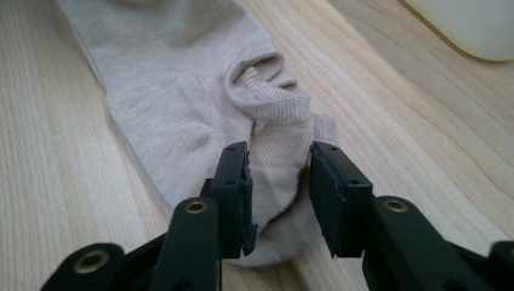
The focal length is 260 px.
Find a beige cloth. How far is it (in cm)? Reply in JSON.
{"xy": [184, 57], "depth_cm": 13.6}
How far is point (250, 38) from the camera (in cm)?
13.3
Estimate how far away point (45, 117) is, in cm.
13.2
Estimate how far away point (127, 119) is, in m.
0.114
